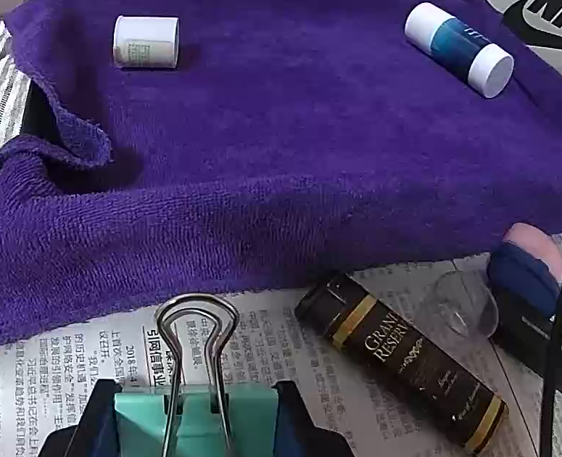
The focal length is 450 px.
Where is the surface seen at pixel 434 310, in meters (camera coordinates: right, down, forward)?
(0.058, 0.028, 0.157)

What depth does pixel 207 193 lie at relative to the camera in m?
0.122

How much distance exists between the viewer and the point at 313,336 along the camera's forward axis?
14.1 cm

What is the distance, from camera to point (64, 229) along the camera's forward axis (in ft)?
0.358

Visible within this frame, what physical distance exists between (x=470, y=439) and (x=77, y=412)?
0.118 metres

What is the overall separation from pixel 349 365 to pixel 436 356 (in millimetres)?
28

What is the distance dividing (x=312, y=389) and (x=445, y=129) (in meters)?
0.166

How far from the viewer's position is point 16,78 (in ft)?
0.706

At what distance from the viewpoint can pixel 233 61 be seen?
0.779ft

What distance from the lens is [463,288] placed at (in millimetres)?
166

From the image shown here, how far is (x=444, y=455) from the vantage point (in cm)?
12.0

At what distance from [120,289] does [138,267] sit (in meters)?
0.010

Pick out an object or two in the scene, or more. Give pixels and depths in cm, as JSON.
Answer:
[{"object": "black tube", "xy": [401, 363], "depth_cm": 12.9}, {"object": "small white jar", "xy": [146, 42], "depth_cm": 20.4}, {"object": "teal binder clip", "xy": [194, 429], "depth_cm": 9.9}, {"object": "purple towel", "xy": [310, 153], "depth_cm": 19.3}, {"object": "blue-and-white bottle", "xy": [459, 49], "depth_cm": 26.2}]

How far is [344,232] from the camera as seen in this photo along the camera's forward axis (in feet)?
0.466

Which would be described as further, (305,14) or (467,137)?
(305,14)

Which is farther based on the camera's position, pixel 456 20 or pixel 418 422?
pixel 456 20

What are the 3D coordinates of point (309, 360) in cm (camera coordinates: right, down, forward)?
(1.0, 4.1, 13.5)
